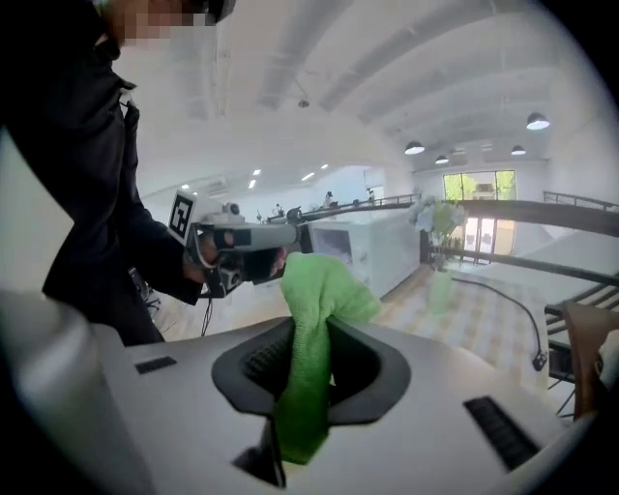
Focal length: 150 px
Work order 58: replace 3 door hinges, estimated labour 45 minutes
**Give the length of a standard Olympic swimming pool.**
50 metres

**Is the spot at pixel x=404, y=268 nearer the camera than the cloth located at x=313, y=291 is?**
Nope.

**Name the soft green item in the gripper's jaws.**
A green cloth

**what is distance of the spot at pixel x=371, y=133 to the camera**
Approximately 3.557 meters.

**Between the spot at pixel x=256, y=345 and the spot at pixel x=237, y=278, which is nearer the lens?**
The closer one is the spot at pixel x=256, y=345.

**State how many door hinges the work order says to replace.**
3 door hinges

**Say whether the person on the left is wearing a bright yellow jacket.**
No, it's dark.

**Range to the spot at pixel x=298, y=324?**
0.096 meters from the camera.

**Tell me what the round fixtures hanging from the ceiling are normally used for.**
They are normally used to light up a room.

